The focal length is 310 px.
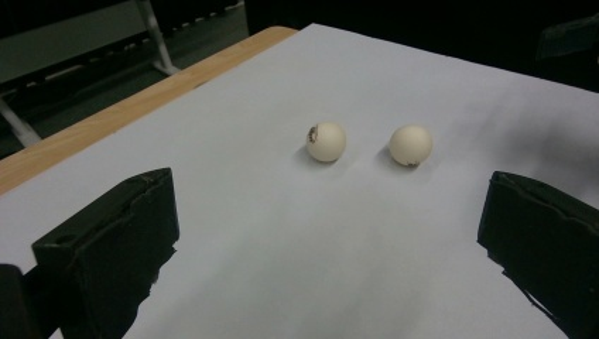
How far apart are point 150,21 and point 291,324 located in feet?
5.98

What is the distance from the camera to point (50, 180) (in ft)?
1.03

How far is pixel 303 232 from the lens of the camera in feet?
0.84

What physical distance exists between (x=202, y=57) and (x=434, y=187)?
1.96 m

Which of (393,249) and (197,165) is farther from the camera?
(197,165)

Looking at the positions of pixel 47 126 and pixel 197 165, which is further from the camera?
pixel 47 126

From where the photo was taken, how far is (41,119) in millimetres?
1534

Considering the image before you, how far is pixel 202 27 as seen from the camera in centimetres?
229.2

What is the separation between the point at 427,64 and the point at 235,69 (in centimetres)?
28.6

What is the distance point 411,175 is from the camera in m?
0.30

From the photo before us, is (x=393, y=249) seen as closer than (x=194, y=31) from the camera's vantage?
Yes

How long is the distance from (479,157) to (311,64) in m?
0.27

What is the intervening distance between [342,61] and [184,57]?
1.77 metres

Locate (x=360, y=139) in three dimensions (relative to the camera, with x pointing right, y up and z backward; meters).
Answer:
(0.068, 0.034, -0.339)

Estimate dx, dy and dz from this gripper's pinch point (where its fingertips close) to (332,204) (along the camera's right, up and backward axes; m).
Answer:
(0.020, -0.023, -0.164)

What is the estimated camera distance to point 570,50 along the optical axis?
0.25 metres

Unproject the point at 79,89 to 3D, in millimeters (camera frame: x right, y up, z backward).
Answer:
(-1244, 454, -1723)

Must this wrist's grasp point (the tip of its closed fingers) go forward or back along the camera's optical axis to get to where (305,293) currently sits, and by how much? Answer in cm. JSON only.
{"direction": "forward", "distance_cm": 10.8}

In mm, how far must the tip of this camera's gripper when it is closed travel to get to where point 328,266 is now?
140

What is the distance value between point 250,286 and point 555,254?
19.9 cm

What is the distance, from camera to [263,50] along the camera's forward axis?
553mm

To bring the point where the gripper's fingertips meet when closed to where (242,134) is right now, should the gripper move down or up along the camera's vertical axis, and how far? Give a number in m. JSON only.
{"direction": "up", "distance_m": 0.048}

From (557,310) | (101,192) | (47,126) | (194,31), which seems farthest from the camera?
(194,31)

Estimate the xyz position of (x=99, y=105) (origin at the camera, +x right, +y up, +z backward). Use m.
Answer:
(-1.052, 0.340, -1.602)

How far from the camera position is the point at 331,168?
30.8 centimetres

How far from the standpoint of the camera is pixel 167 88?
18.72 inches

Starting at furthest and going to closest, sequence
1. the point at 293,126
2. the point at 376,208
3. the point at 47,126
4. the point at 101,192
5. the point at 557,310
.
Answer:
the point at 47,126
the point at 293,126
the point at 101,192
the point at 376,208
the point at 557,310
